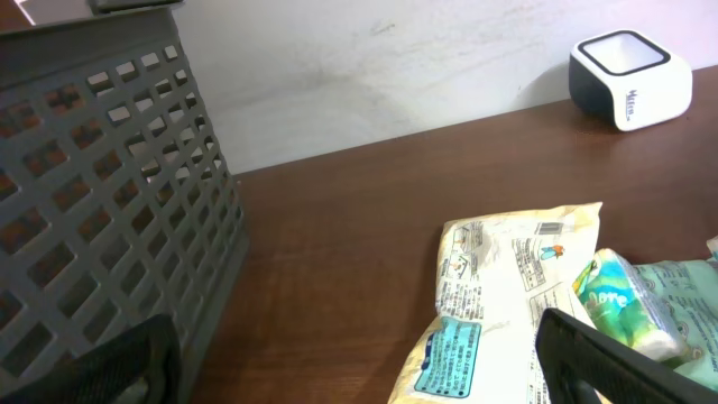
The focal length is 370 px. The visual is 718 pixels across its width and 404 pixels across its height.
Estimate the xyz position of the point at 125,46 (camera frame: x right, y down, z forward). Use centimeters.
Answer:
(-18.5, -12.3, 28.3)

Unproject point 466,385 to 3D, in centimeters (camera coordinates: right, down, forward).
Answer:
(5.9, 10.3, 20.5)

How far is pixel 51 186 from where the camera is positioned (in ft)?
0.659

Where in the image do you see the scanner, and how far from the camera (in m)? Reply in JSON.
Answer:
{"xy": [628, 77], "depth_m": 0.432}

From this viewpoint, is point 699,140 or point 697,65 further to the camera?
point 697,65

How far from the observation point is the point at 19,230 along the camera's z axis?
0.614 feet

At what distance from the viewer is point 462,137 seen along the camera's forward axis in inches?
22.72

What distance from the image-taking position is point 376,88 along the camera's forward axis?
61.1cm

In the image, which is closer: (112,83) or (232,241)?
(112,83)

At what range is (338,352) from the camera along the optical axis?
30.9 cm

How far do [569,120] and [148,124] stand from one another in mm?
527

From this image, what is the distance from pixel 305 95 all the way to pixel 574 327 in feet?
1.990

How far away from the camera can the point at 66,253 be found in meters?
0.213

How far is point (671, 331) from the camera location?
0.514 feet

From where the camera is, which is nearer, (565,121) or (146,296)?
(146,296)

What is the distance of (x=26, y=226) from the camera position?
0.190 m

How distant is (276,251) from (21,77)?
307 mm

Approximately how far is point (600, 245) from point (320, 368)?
26.9 centimetres
